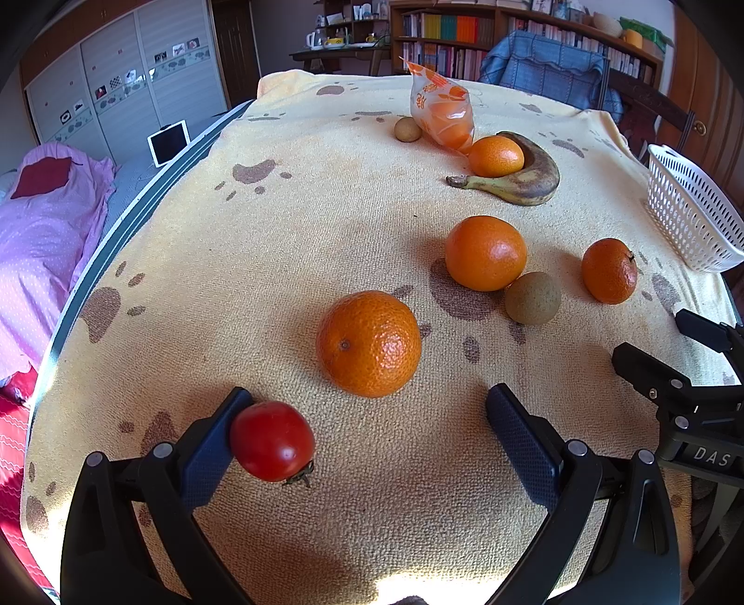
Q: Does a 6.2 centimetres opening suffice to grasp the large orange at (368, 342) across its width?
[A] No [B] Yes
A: B
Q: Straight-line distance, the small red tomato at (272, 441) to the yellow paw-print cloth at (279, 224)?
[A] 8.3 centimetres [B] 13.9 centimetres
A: B
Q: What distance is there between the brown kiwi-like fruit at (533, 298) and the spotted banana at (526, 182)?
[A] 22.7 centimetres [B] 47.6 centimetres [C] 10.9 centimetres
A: C
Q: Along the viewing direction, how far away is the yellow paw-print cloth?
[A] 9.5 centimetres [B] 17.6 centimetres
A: B
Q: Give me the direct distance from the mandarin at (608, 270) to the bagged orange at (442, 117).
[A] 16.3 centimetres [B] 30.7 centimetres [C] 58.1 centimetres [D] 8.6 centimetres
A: A
